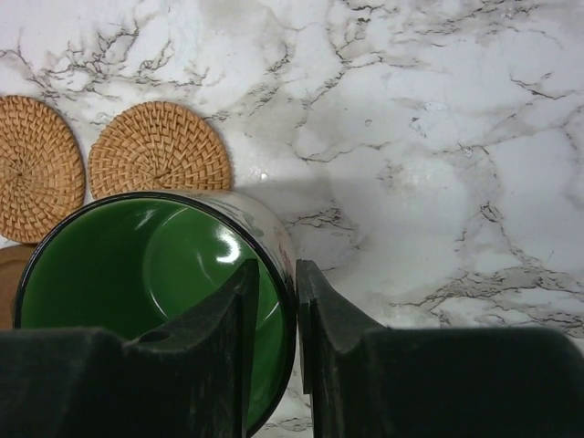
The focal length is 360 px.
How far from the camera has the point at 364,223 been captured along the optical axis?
221 mm

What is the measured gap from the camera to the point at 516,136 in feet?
0.648

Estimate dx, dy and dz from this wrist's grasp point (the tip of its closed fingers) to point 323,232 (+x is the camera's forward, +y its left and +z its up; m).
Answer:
(0.078, -0.026, 0.011)

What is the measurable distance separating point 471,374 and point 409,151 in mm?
193

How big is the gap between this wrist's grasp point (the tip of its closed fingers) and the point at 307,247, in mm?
83

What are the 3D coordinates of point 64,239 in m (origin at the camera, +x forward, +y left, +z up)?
(0.136, 0.088, -0.007)

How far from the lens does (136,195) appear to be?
0.427 ft

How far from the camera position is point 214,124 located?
23.1 centimetres

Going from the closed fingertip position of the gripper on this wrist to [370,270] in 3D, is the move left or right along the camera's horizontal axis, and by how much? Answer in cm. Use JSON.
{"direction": "right", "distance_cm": 5.5}

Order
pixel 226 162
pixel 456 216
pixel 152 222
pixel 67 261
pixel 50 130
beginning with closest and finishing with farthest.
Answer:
pixel 67 261
pixel 152 222
pixel 456 216
pixel 226 162
pixel 50 130

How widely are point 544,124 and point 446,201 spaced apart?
6.5 centimetres

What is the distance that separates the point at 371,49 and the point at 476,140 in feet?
0.260

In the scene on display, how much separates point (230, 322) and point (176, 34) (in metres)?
0.211

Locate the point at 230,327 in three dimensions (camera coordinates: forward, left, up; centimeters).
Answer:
(7.9, 1.4, -2.4)

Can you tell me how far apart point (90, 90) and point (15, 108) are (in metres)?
0.060

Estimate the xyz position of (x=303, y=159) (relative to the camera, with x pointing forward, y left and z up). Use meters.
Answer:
(0.223, -0.006, 0.038)

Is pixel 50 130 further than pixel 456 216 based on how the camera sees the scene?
Yes

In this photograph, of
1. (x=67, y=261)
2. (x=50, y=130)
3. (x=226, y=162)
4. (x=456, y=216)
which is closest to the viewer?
(x=67, y=261)

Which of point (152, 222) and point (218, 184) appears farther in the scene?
point (218, 184)

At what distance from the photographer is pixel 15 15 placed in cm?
24.9

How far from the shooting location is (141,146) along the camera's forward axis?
0.783 feet

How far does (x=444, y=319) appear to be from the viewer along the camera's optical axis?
0.220m

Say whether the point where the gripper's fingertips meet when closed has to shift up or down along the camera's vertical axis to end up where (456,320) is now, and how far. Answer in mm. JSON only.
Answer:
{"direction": "down", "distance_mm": 43}

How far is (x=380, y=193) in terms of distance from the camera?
0.217m

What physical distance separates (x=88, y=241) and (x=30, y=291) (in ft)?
0.095

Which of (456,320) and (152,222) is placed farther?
(456,320)

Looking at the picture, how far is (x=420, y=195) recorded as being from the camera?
0.212 metres
